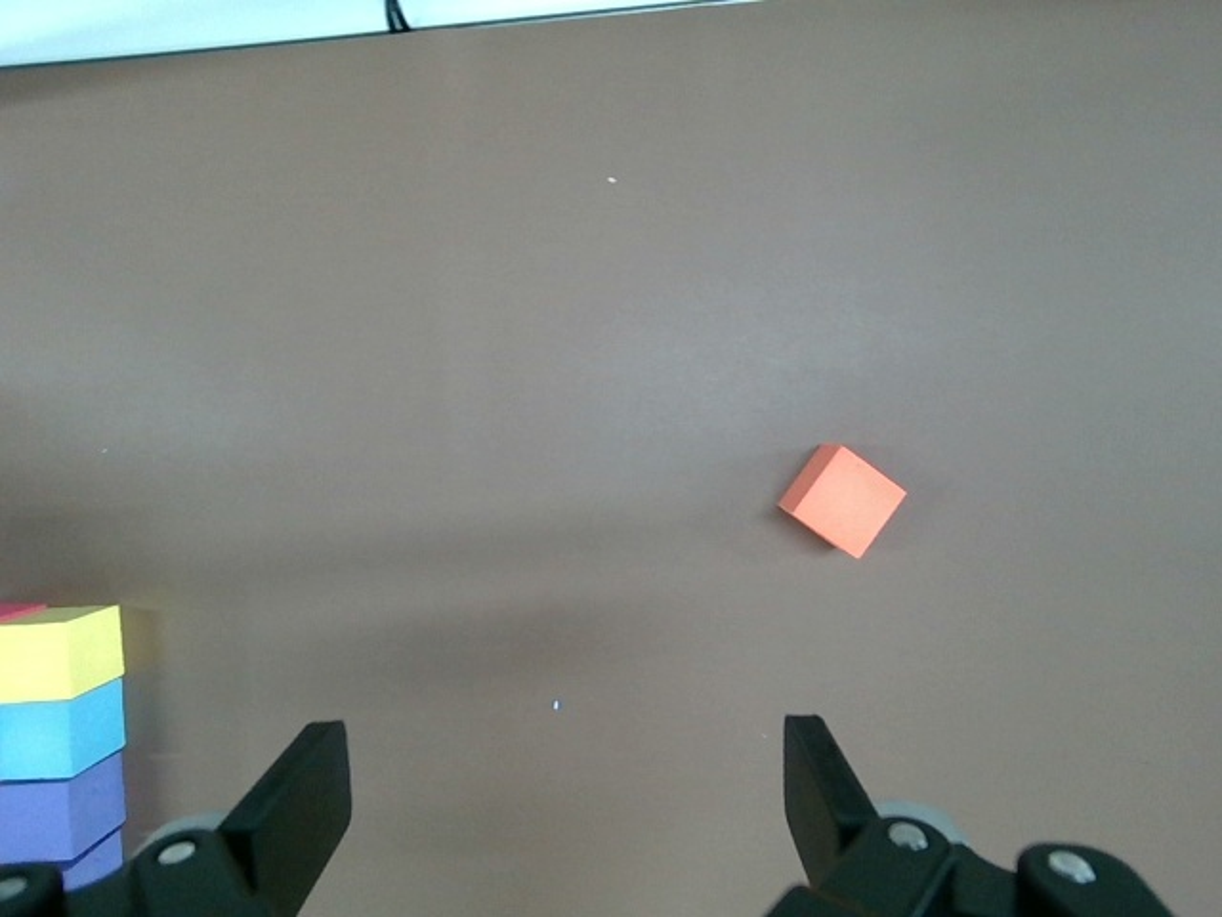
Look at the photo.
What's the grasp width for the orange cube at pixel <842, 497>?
The orange cube at pixel <842, 497> measures 7.1 cm across.
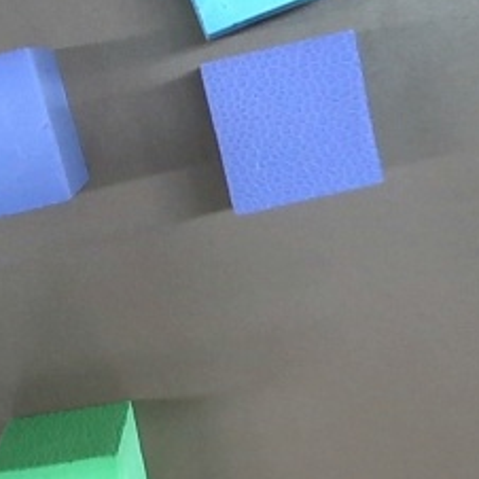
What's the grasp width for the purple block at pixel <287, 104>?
The purple block at pixel <287, 104> measures 5.9 cm across.
